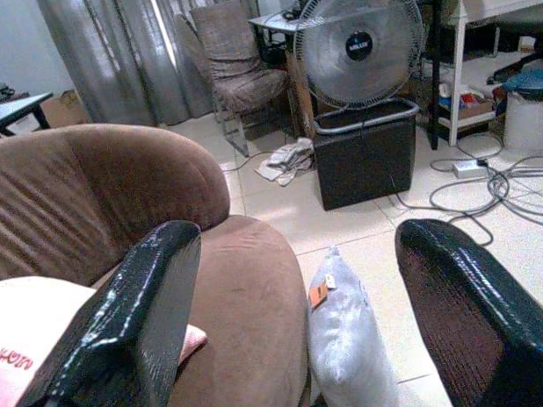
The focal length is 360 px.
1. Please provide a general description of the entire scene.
The photo shows an indoor room with a pale tiled floor, a brown upholstered seat in the foreground and a large fan standing behind it. A chair stands near grey curtains in the background, while cables and a white power strip lie on the floor to the right. Two dark gripper fingers extend into view from the bottom, with a clear plastic bag between them.
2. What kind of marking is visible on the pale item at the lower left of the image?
Reddish lettering
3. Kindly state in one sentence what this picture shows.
The picture shows a cluttered room with a brown upholstered seat, a large fan and cables on a tiled floor, viewed from behind two dark gripper fingers.
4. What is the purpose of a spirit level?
A spirit level is used to check whether a surface is horizontal or vertical.
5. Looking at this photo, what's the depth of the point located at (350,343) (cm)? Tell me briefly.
The point located at (350,343) sits 55.1 centimeters from the camera.
